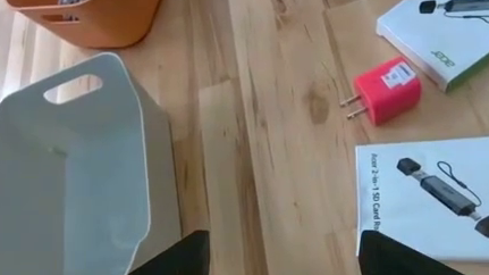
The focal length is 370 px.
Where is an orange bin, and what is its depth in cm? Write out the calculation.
Position in the image: (114, 16)
Edges: (22, 13), (156, 13)
Apparent span = 156 - 22 = 134 px
Real span ≈ 13.5 cm
Distance from the camera = focal length × real span / apparent span = 370 × 13.5 / 134 = 37.3 cm
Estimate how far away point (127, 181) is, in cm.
35.6
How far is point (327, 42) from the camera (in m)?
0.34
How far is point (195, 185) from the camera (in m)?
0.33
